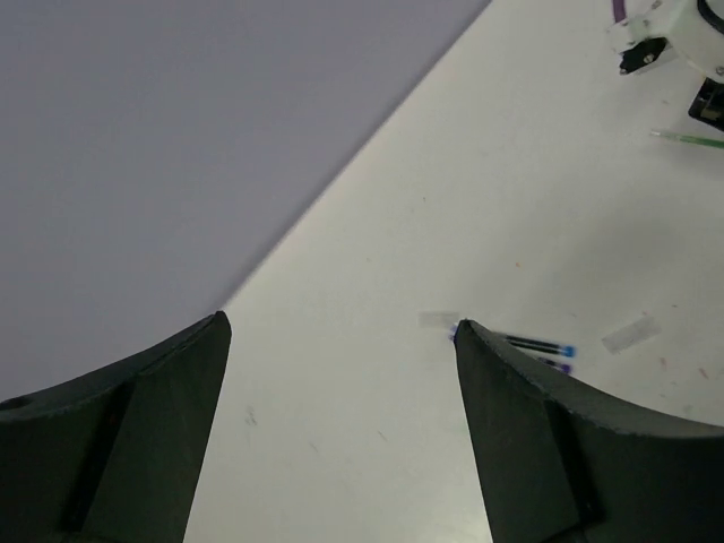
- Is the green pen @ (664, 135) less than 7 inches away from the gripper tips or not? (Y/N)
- N
